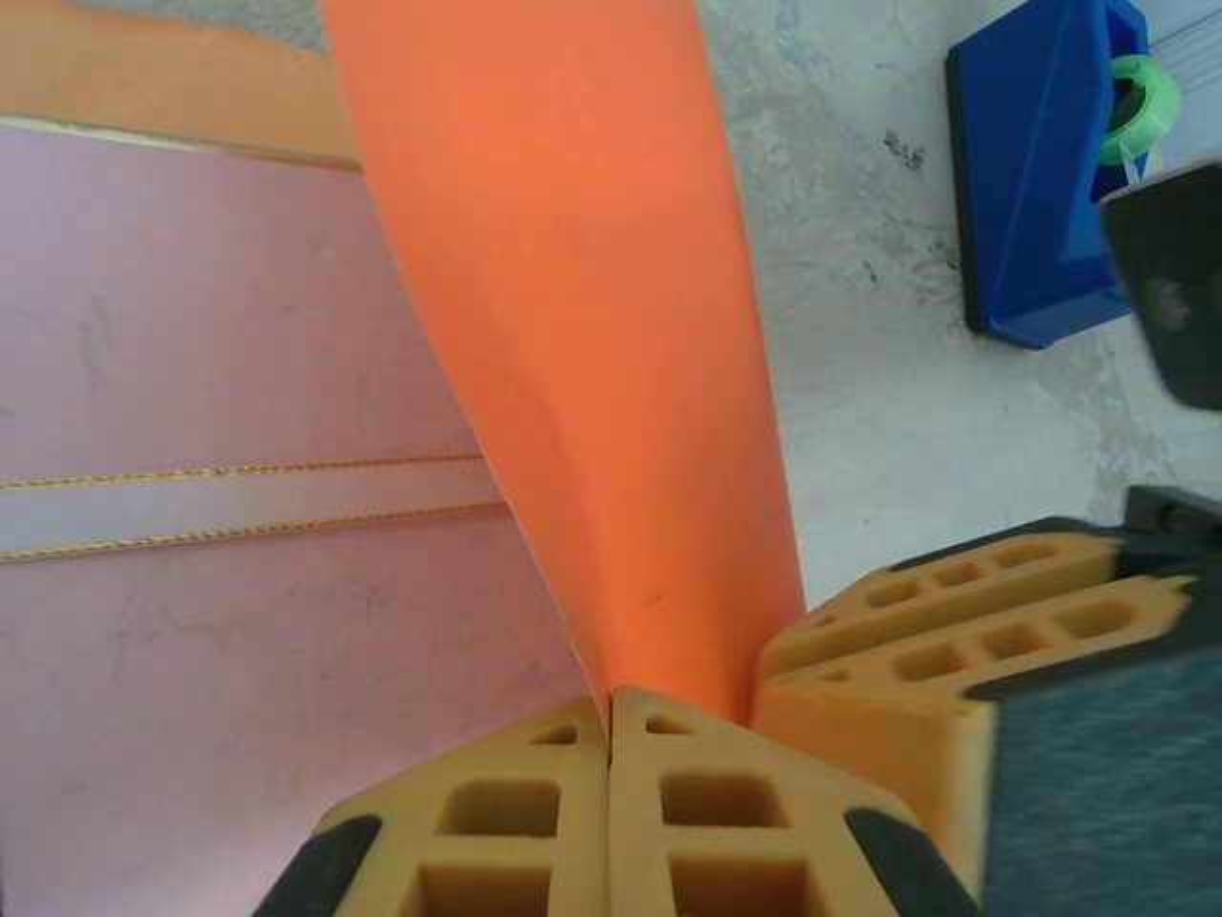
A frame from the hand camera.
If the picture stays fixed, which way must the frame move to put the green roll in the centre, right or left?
Right.
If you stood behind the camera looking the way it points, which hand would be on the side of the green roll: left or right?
Right.
